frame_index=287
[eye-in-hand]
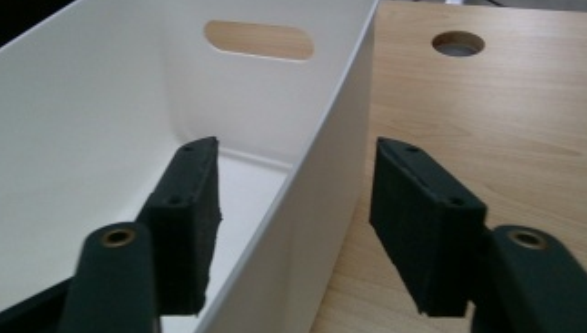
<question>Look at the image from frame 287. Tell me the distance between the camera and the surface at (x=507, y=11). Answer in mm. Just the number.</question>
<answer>443</answer>
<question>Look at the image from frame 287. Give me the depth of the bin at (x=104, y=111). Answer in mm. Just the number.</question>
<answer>265</answer>
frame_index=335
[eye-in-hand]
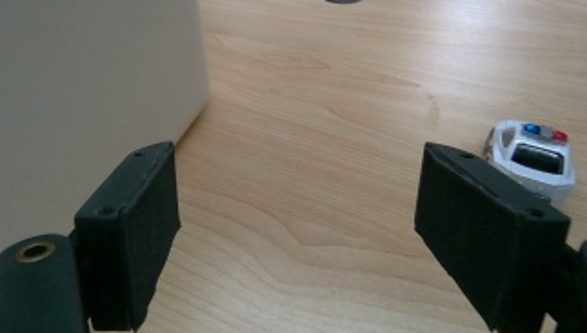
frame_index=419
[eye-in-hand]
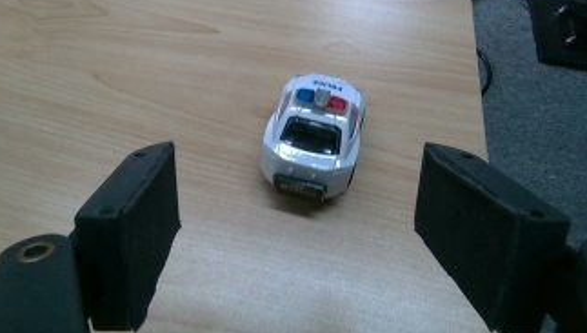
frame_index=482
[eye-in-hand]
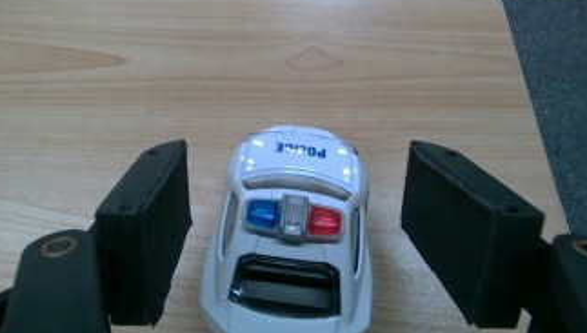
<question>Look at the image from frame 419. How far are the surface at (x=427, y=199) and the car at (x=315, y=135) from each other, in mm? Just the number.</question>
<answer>70</answer>
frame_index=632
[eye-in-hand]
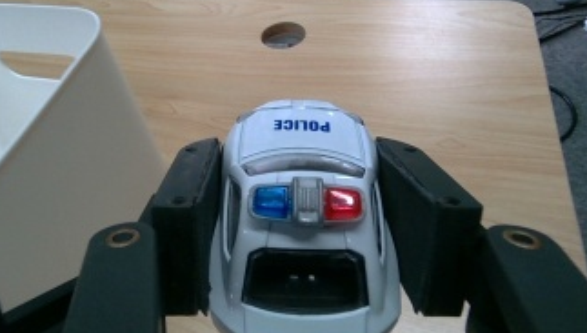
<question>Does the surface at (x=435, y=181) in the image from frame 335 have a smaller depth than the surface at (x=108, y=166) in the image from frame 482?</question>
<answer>Yes.</answer>
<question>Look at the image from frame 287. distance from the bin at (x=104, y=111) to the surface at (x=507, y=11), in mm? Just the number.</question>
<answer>429</answer>
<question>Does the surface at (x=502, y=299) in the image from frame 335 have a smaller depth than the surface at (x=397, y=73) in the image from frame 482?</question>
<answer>Yes.</answer>
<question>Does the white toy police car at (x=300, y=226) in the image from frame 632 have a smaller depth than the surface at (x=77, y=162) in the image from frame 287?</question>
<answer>Yes.</answer>
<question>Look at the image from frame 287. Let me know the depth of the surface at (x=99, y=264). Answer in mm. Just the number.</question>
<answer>59</answer>
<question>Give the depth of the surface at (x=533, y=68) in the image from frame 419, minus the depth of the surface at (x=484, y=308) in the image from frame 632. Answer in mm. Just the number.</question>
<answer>1077</answer>
